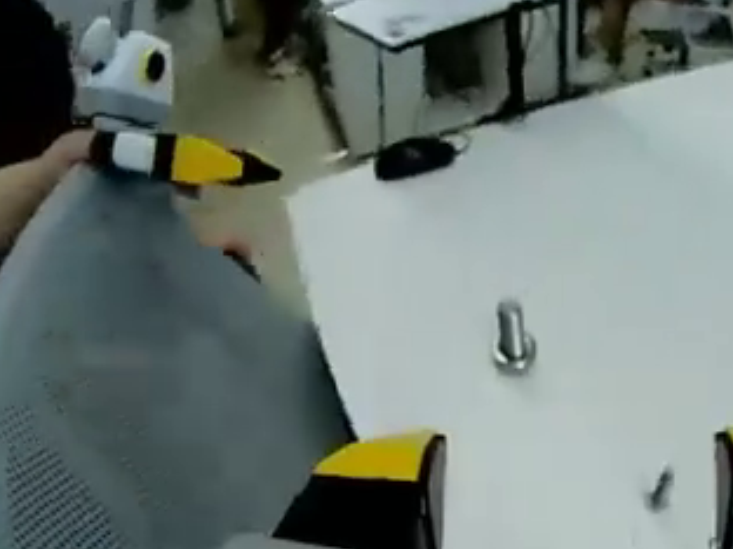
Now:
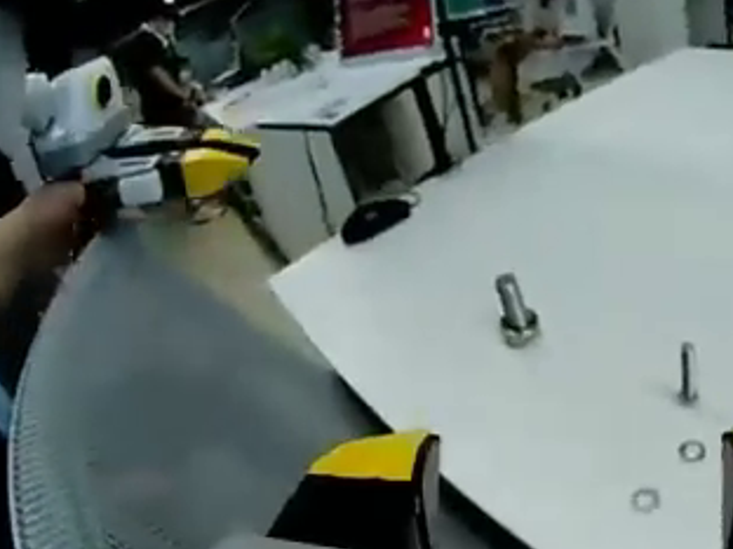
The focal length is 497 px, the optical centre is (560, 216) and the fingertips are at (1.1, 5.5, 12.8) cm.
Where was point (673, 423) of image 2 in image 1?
[635, 524]
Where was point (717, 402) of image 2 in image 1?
[682, 521]
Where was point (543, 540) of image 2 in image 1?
out of view
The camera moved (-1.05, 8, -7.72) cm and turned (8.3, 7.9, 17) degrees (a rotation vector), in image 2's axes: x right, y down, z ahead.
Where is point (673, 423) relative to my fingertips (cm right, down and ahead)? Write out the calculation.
Match in image 1: (635, 524)
Lens distortion: too large to triangulate
Depth: about 34.4 cm
Right of the camera: about 8.5 cm
Down from the camera: about 15.6 cm
Offset = (right, down, depth) - fingertips = (8.5, 15.6, 34.4) - (1.1, 5.5, 12.8) = (7.4, 10.1, 21.6) cm
If I closed now, would that point be between the fingertips? no
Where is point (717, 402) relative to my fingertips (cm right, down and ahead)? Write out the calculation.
Match in image 1: (682, 521)
Lens distortion: too large to triangulate
Depth: about 35.1 cm
Right of the camera: about 12.1 cm
Down from the camera: about 14.3 cm
Offset = (right, down, depth) - fingertips = (12.1, 14.3, 35.1) - (1.1, 5.5, 12.8) = (11.0, 8.8, 22.3) cm
If I closed now, would that point be between the fingertips? no
